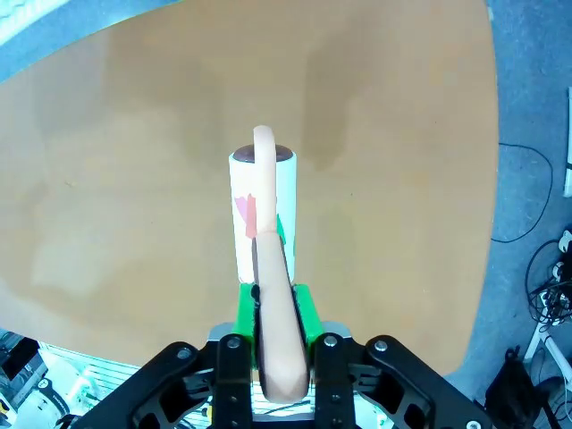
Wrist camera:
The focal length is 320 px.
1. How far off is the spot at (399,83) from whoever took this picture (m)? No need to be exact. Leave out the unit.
0.33
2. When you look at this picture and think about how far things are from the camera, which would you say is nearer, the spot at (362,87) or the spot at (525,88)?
spot at (362,87)
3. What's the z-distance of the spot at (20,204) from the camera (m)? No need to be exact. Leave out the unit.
0.48
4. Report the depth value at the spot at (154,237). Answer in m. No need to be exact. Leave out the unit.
0.45
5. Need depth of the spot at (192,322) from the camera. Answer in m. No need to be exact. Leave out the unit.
0.49
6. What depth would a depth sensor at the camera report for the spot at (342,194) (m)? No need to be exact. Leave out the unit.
0.39
